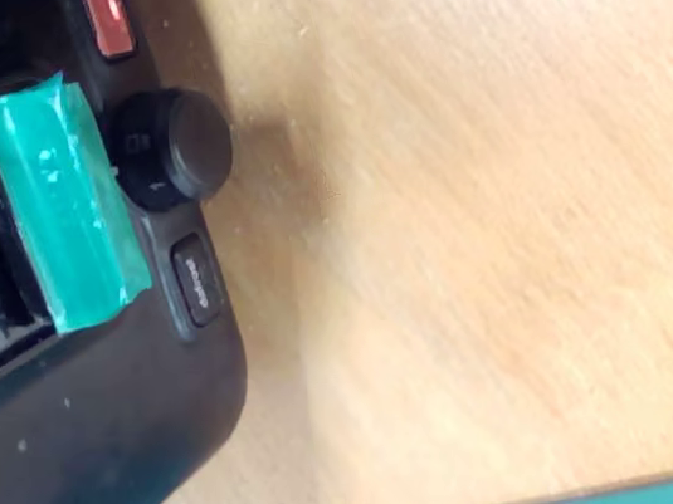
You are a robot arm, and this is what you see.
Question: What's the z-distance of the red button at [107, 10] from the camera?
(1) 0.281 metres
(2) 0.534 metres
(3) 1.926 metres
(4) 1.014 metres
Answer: (1) 0.281 metres

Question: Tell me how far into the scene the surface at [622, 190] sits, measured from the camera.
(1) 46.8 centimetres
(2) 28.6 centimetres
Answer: (2) 28.6 centimetres

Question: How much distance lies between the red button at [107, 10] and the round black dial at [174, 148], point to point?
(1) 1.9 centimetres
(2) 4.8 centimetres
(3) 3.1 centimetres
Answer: (2) 4.8 centimetres

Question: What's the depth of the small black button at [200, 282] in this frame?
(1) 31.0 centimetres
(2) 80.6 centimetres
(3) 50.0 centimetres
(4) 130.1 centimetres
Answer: (1) 31.0 centimetres

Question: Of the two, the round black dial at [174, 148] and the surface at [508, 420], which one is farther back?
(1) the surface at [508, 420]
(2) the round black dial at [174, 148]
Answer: (1) the surface at [508, 420]

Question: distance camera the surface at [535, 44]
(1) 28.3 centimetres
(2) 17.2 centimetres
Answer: (1) 28.3 centimetres

